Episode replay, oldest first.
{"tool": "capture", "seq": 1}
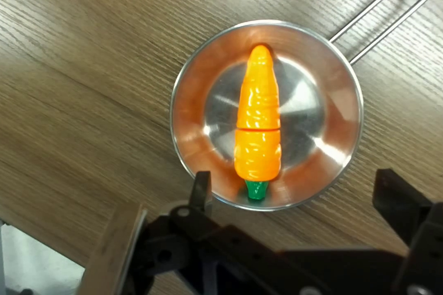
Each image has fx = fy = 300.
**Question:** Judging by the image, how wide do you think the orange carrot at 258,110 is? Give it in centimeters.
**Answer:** 3.0 centimeters

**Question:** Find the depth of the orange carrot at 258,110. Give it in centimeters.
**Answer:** 19.9 centimeters

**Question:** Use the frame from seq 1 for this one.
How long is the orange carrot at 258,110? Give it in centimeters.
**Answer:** 11.0 centimeters

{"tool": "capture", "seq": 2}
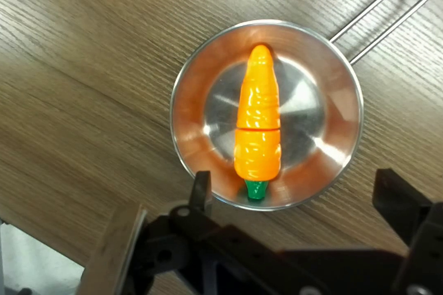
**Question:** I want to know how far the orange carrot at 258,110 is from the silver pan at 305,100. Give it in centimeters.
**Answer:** 4.9 centimeters

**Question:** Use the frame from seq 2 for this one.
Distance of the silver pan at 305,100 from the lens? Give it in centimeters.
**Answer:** 22.8 centimeters

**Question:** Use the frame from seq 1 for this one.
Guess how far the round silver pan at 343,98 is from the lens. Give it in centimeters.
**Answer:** 21.3 centimeters

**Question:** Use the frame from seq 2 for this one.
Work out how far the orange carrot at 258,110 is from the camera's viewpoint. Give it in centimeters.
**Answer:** 19.9 centimeters

